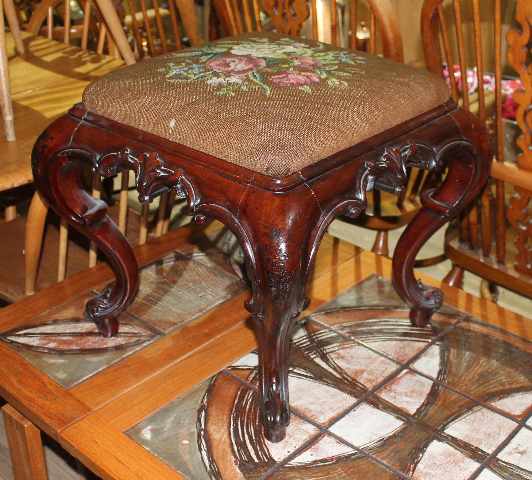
The real-world length of the chair seat at 266,98 comes to approximately 0.52 meters.
The estimated depth of the chair seat at 266,98 from the camera is 1.33 meters.
